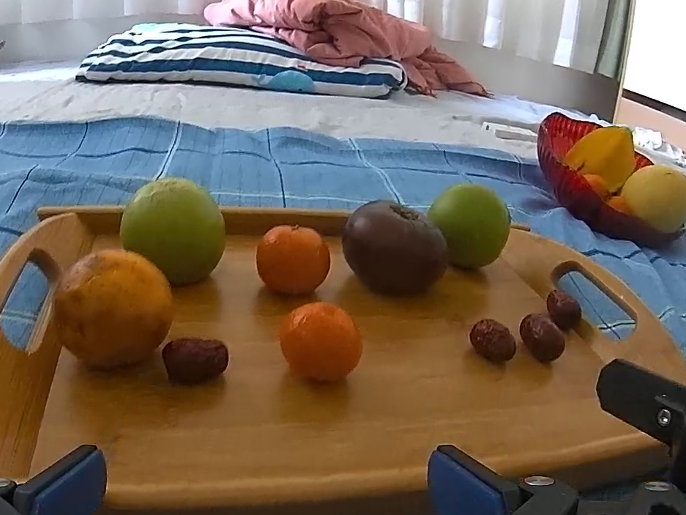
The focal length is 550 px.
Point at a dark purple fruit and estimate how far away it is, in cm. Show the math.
Location: (392, 247)
Endpoints: (355, 210), (431, 286)
Span in the image = sqrt((431 - 355)^2 + (286 - 210)^2) = 107 px
Actual span: about 6.3 cm
Distance = focal length * actual span / span in the image = 550 * 6.3 / 107 = 32.4 cm
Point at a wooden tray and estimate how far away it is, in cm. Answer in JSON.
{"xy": [258, 450], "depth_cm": 21.0}
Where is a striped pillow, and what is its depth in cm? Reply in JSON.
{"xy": [148, 53], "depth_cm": 105.5}
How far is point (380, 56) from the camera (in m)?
1.095
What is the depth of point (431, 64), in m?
1.427
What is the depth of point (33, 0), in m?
1.366
